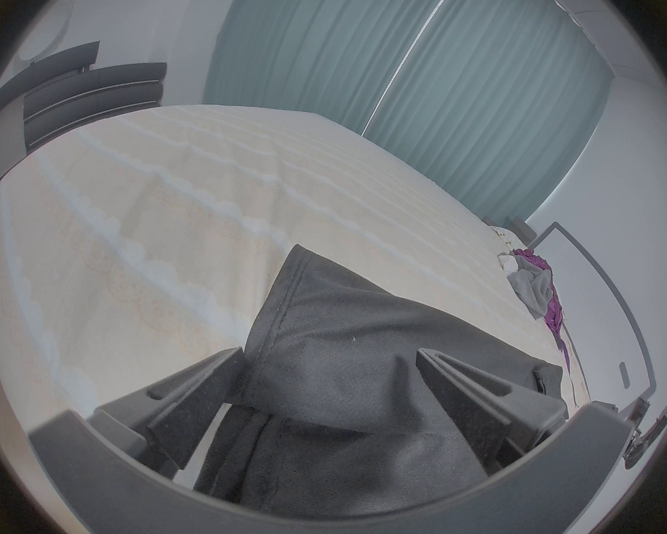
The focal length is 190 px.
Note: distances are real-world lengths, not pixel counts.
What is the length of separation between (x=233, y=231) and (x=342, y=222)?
0.115 m

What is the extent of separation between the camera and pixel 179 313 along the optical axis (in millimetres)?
81

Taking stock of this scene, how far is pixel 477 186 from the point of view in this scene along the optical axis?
127.2 cm

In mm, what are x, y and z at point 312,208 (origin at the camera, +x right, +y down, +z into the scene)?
(-23, -63, 197)

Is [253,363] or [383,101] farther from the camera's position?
[383,101]

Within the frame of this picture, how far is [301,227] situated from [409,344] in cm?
13.3

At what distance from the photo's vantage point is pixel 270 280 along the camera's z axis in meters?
0.120

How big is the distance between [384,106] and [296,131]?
1169 millimetres

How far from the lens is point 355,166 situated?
15.23 inches

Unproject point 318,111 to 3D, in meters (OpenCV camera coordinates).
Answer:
(-0.115, -1.215, 1.206)

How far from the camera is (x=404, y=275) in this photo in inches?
7.67

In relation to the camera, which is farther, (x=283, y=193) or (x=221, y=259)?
(x=283, y=193)

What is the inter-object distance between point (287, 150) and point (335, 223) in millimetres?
195

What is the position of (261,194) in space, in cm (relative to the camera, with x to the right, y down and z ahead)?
(-7.1, -7.2, 17.2)

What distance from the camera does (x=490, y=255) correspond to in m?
0.496

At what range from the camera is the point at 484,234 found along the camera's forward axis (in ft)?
2.406

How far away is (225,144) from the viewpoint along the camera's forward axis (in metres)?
0.213

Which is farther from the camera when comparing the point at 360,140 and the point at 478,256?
the point at 360,140

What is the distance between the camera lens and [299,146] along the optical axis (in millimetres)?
328

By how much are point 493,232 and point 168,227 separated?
156.0 centimetres

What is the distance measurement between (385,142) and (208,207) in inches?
60.60

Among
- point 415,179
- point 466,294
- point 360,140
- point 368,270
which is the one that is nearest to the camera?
point 368,270

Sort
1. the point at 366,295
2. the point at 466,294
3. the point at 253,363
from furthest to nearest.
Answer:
the point at 466,294 → the point at 366,295 → the point at 253,363
